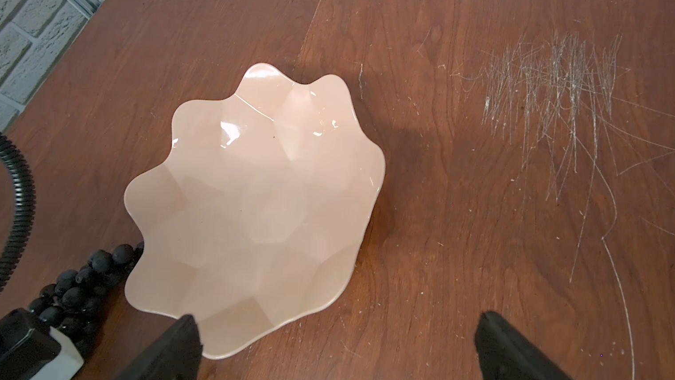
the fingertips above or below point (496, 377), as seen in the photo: above
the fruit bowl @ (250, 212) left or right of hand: left
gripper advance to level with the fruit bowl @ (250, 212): 21 cm
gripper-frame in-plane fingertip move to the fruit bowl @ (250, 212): 9 cm left, then 11 cm down
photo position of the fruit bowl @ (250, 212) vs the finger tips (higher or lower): higher
